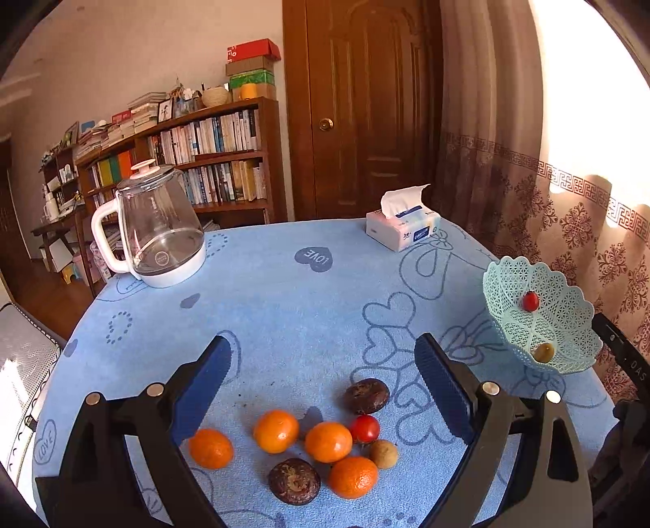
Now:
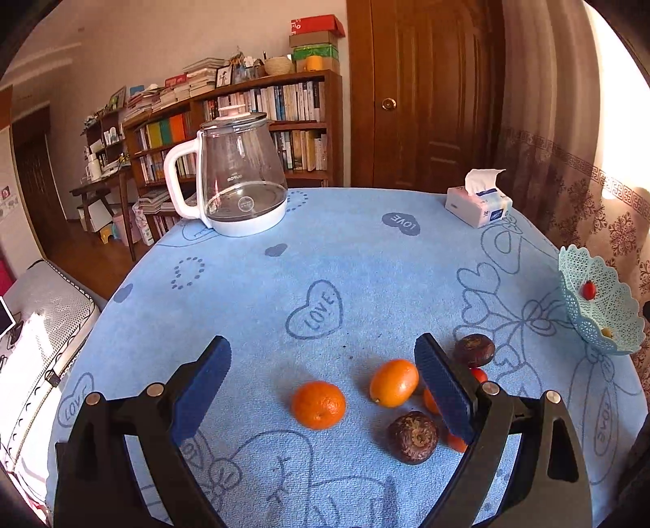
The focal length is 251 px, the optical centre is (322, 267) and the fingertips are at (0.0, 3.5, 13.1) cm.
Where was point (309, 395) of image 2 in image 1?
[196, 441]
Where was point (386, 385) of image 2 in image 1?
[266, 434]
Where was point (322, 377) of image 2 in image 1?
[219, 424]
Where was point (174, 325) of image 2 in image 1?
[109, 378]
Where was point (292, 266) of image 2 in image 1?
[202, 317]
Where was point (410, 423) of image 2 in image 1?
[286, 470]
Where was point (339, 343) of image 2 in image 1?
[235, 392]
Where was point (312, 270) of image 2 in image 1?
[218, 320]
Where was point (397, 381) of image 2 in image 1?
[275, 432]
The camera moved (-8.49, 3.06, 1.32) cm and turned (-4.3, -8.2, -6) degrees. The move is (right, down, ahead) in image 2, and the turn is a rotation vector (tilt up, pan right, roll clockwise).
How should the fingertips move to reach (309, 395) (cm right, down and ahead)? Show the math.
Match in image 1: (196, 441)
Lens distortion: too large to triangulate
Depth ~ 15.9 cm
Right of the camera ~ -0.9 cm
Down from the camera ~ 9.0 cm
Offset = (right, down, depth) - fingertips = (-0.9, 9.0, 15.9) - (0.0, 3.5, 13.1) = (-0.9, 5.5, 2.8) cm
Between the fingers? no
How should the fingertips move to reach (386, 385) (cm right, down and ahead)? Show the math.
Match in image 1: (266, 434)
Lens distortion: too large to triangulate
Depth ~ 16.7 cm
Right of the camera ~ 4.8 cm
Down from the camera ~ 8.7 cm
Offset = (right, down, depth) - fingertips = (4.8, 8.7, 16.7) - (0.0, 3.5, 13.1) = (4.8, 5.2, 3.6) cm
Between the fingers? no
